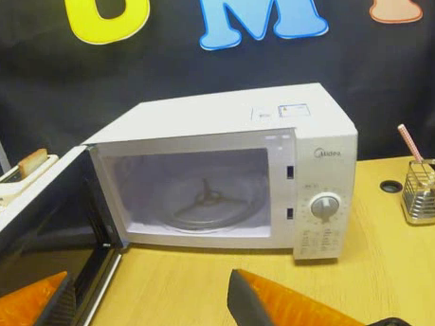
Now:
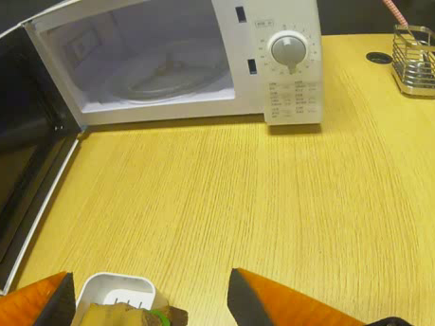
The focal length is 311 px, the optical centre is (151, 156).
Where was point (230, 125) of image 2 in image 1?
[261, 255]
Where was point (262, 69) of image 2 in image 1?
[299, 219]
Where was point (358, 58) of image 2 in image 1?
[373, 187]
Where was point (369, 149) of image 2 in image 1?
[374, 278]
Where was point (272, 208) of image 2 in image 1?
out of view
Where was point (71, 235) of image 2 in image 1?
out of view
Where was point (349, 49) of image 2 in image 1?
[366, 177]
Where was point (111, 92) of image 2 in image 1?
[154, 215]
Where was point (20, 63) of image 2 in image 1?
[83, 185]
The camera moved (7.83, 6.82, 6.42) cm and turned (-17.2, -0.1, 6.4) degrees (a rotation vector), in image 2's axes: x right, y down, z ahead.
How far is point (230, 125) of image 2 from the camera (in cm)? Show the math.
Match in image 1: (261, 255)
Lens distortion: too large to triangulate
Estimated depth ≈ 41.8 cm
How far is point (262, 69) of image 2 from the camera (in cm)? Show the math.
Match in image 1: (299, 219)
Lens distortion: too large to triangulate
Estimated depth ≈ 31.9 cm
